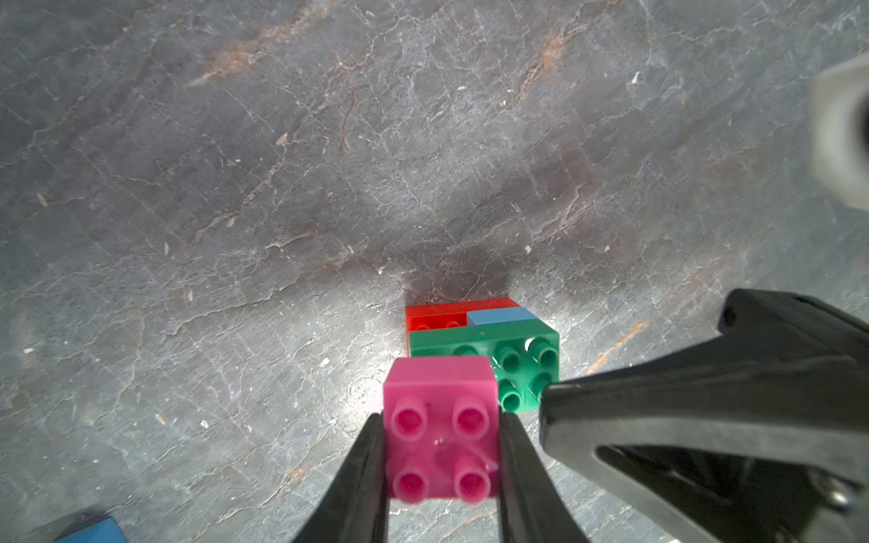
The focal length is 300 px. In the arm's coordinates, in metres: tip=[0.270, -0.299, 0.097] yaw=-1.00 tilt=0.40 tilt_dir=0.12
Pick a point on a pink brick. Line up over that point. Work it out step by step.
Pink brick: pixel (441, 431)
Going straight down, the gripper lands at: (438, 436)
Offset right in the picture ~ -0.001 m
Offset up in the picture ~ 0.010 m
Picture right, in the arm's axes = (cos(yaw), sin(yaw)) = (cos(-1.00), sin(-1.00)) = (0.540, -0.841)
Picture up, in the arm's axes = (-sin(yaw), cos(yaw)) = (0.841, 0.540)
Move = offset right * picture right + offset up * picture up = -0.001 * (0.540, -0.841) + 0.010 * (0.841, 0.540) = (0.008, 0.006) m
Target = tip + move = (0.270, -0.299) + (0.008, 0.006) = (0.278, -0.293) m
Distance to move = sqrt(0.008**2 + 0.006**2) = 0.010 m
Lined up already (within 0.02 m)? 0.010 < 0.02, so yes
